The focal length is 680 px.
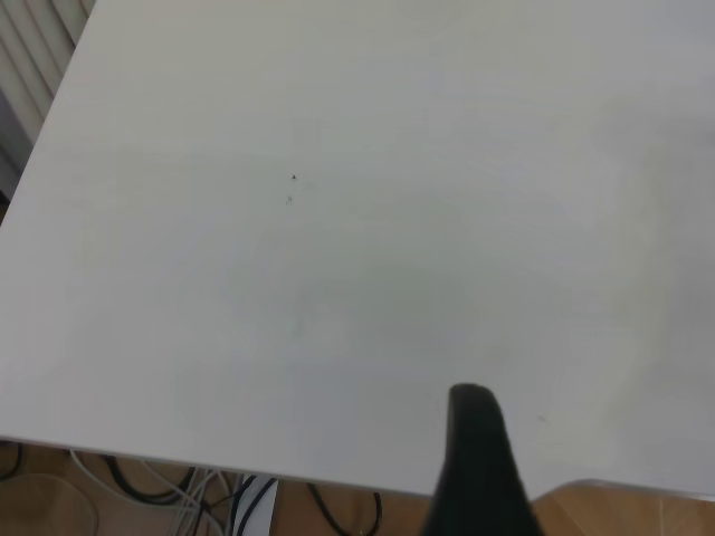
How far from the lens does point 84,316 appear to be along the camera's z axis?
0.502 m

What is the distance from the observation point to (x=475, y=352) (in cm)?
49.0

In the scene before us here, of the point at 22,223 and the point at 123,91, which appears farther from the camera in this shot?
the point at 123,91

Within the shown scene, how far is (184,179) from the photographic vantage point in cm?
55.5

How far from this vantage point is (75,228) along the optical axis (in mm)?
534

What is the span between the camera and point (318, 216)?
0.540m

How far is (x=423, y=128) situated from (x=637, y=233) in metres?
0.191

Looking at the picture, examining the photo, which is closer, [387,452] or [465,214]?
[387,452]

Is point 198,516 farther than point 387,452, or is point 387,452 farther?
point 198,516

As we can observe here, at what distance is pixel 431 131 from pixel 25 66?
502 millimetres

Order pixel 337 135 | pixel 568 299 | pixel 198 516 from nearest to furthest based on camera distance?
pixel 568 299
pixel 337 135
pixel 198 516

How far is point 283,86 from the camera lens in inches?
23.51

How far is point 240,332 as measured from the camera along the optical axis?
49.7cm

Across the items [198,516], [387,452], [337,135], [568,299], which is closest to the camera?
[387,452]

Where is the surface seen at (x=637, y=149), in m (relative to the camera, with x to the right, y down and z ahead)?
(0.225, -0.105, 0.570)

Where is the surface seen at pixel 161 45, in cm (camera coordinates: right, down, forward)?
(-18.2, -20.7, 61.7)

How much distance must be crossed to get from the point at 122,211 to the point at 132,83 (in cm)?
13.0

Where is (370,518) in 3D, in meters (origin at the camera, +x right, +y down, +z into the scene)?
(0.009, 0.430, 1.217)

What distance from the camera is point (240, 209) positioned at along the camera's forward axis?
54.3cm

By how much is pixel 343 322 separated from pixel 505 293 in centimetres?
12.3

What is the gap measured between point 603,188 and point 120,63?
42.7cm

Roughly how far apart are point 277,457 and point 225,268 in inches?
5.85

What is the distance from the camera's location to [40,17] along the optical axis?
2.340ft
